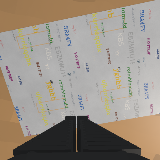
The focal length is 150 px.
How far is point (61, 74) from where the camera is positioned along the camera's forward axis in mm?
274

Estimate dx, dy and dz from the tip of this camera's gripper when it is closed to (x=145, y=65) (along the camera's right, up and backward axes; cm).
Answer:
(12.2, 6.2, -16.3)

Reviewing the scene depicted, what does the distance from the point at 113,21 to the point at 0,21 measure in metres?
0.19

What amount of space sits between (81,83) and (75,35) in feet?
0.29

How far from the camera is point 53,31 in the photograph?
0.827ft

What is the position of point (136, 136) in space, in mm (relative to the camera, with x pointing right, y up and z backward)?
(121, -119, -320)

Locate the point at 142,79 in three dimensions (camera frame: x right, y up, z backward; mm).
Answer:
(118, 1, -283)

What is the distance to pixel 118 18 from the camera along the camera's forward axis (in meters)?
0.25

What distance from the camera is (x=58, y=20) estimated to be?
0.25 meters

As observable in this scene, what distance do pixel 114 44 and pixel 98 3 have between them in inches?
2.86

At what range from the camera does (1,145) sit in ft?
1.04

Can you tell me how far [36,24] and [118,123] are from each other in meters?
0.25

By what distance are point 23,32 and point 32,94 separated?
114mm

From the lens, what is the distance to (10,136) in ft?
1.02

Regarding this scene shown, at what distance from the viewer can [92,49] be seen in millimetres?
263

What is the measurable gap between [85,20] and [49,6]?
0.06 m

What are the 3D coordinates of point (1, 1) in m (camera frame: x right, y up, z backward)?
(-0.126, 0.127, -0.236)

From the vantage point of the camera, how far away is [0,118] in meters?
0.30

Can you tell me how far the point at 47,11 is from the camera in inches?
9.56
